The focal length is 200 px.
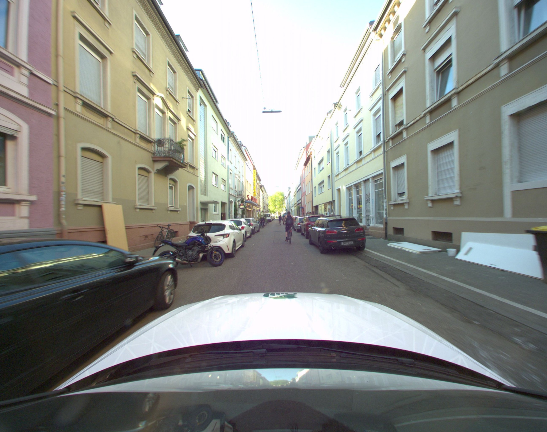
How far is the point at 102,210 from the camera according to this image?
283 inches

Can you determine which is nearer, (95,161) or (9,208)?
(9,208)

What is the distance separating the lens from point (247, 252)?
888cm

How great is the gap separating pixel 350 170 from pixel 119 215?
14663 millimetres

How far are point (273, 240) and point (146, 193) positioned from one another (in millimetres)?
7133

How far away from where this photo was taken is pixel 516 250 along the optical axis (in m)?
4.73

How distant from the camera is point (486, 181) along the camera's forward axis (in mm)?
5624

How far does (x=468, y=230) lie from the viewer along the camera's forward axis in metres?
6.04

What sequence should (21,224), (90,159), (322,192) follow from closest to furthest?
(21,224) → (90,159) → (322,192)

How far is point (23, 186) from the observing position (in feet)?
16.4

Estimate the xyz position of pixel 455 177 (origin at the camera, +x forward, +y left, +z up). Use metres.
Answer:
(6.57, -5.71, 1.20)

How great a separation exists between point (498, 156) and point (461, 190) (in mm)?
1316

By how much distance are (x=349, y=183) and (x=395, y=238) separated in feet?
23.9

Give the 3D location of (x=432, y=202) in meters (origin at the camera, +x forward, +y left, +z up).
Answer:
(7.61, -5.75, 0.46)

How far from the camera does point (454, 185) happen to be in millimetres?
6590

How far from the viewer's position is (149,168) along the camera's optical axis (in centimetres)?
991

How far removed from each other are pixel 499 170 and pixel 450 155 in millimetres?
1919

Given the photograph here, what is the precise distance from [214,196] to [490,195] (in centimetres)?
1905

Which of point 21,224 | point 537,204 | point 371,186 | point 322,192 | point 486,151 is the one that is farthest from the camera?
point 322,192

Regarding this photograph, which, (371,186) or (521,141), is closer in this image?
(521,141)

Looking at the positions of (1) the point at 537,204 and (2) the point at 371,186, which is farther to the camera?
(2) the point at 371,186

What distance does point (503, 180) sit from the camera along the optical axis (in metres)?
5.18

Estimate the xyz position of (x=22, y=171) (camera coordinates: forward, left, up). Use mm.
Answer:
(4985, 6205, 1050)
